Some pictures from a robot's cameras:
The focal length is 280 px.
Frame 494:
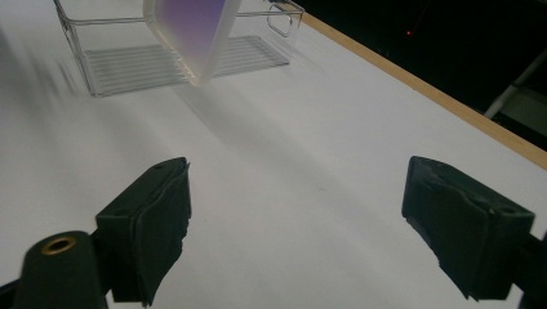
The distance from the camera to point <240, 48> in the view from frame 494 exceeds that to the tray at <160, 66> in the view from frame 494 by 70 millimetres.
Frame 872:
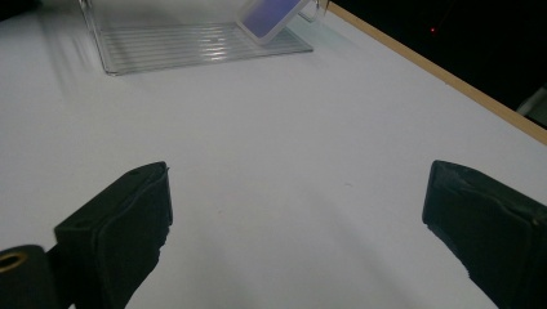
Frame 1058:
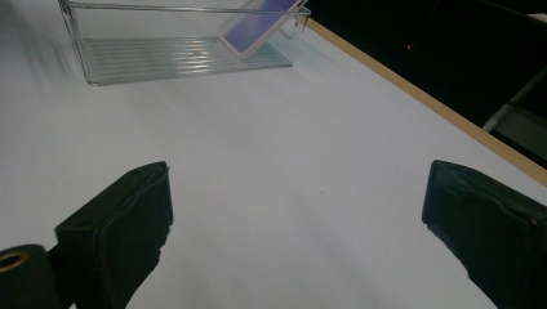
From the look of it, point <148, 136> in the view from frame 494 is 250 millimetres from the camera.
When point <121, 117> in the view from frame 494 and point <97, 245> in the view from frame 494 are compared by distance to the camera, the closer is point <97, 245> in the view from frame 494.
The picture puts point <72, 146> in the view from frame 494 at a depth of 227 millimetres.
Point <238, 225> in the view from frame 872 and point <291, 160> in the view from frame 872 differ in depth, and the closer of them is point <238, 225> in the view from frame 872.
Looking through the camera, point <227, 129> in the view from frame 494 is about 276 millimetres away.
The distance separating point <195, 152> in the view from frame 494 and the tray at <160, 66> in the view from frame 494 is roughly 148 millimetres.
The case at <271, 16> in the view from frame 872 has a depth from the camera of 350 millimetres.
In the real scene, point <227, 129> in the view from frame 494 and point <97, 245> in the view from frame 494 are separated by 220 millimetres, point to point.
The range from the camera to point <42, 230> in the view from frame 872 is 154 millimetres.
